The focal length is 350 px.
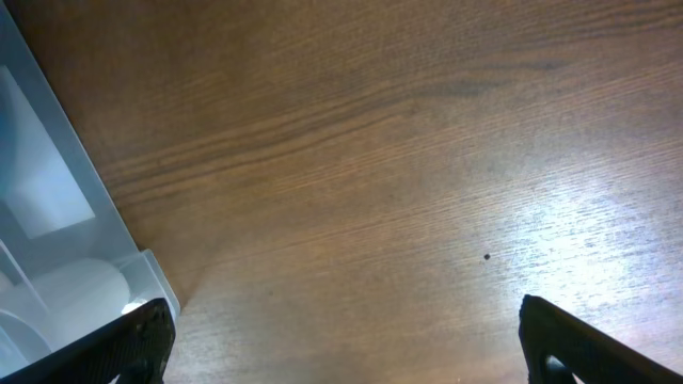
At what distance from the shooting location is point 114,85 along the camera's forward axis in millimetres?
253

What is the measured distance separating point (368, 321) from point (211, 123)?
205 millimetres

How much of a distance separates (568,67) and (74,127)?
0.358 m

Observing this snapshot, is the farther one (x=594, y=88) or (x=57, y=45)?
(x=57, y=45)

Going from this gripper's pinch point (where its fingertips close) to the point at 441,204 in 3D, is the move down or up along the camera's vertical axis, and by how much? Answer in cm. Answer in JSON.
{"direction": "up", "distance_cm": 2.5}

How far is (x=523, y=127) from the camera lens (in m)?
0.237

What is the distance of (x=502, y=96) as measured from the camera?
0.763 ft

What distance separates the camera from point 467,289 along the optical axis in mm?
279

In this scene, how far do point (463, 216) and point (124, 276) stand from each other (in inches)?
11.42

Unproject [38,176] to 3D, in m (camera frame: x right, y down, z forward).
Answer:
(-0.241, -0.012, 0.276)

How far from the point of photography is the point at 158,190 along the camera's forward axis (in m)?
0.275

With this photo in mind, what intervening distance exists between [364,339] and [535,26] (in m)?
0.270

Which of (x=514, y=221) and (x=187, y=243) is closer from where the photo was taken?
(x=514, y=221)

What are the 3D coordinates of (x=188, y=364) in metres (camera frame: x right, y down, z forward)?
(-0.143, 0.166, 0.328)

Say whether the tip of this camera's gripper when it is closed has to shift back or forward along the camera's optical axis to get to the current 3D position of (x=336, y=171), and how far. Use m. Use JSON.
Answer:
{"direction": "forward", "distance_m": 0.163}

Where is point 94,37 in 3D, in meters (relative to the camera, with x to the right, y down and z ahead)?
(-0.173, -0.109, 0.244)

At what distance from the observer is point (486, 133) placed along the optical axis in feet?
0.790

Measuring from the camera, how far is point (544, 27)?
218 mm

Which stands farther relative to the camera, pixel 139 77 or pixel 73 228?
pixel 73 228

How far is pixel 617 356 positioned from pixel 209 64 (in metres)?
0.258

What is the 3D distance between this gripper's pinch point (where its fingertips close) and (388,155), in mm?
172

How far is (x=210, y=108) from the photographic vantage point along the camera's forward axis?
25.2cm

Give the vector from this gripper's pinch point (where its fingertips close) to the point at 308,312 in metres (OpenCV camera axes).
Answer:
(-0.025, 0.069, 0.203)

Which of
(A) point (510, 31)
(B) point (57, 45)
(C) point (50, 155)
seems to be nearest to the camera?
(A) point (510, 31)

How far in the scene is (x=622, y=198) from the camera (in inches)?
9.70

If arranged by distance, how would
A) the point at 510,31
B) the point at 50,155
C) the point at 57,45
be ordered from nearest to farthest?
1. the point at 510,31
2. the point at 57,45
3. the point at 50,155

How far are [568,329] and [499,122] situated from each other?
0.630 ft
